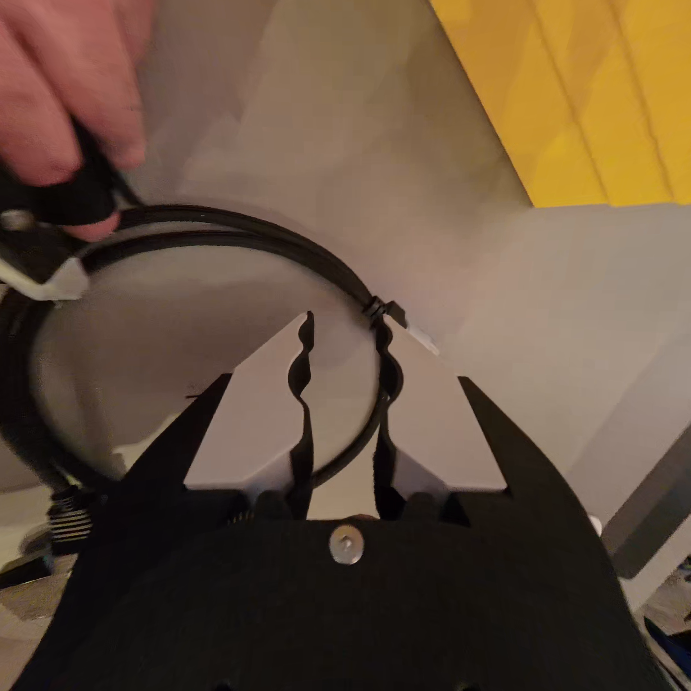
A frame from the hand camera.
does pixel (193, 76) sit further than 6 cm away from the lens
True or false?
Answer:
True.
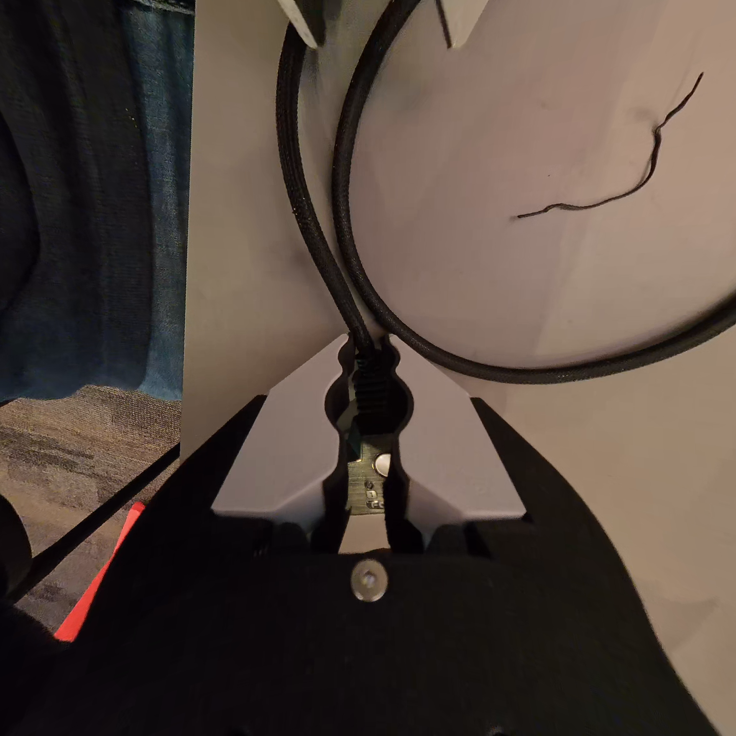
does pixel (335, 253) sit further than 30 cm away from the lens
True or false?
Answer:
False.
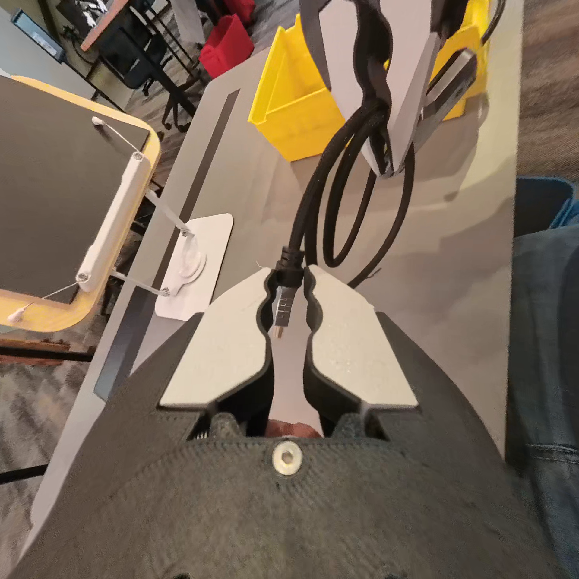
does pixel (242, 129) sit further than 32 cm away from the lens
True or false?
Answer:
True.
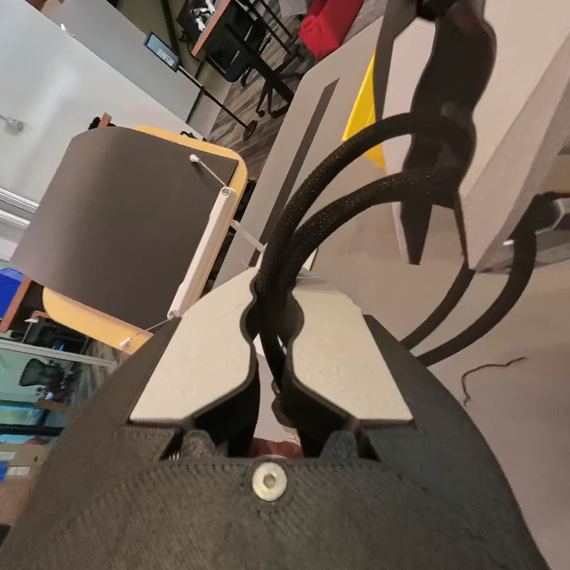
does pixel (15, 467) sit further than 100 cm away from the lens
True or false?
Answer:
True.
